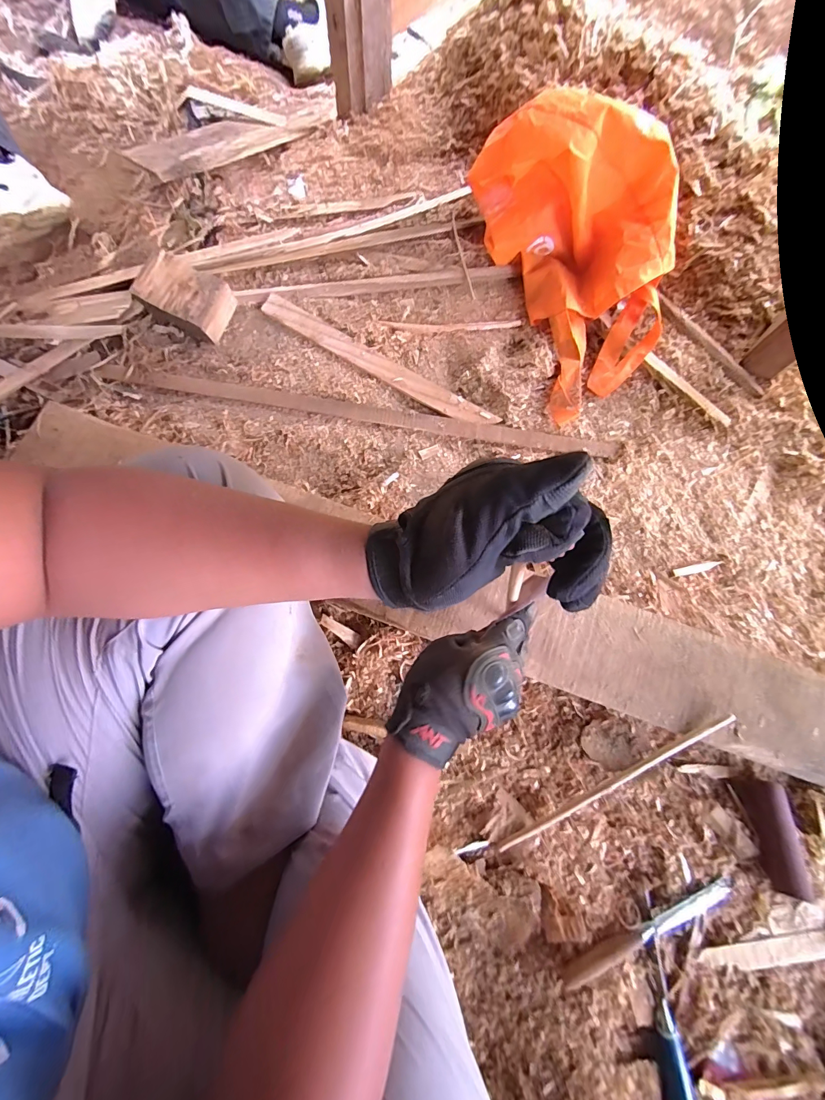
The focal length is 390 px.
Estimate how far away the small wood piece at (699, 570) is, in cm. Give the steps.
Opposite edges: (672, 574), (721, 564)
True span ~ 7.0 cm
Apparent span = sqrt((721 - 672)**2 + (574 - 564)**2) = 50 px
Depth = focal length * true span / apparent span = 390 * 7.0 / 50 = 54.6 cm
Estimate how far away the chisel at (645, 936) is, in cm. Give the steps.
Opposite edges: (563, 980), (731, 882)
True span ~ 20.7 cm
Apparent span = sqrt((731 - 563)**2 + (980 - 882)**2) = 194 px
Depth = focal length * true span / apparent span = 390 * 20.7 / 194 = 41.6 cm
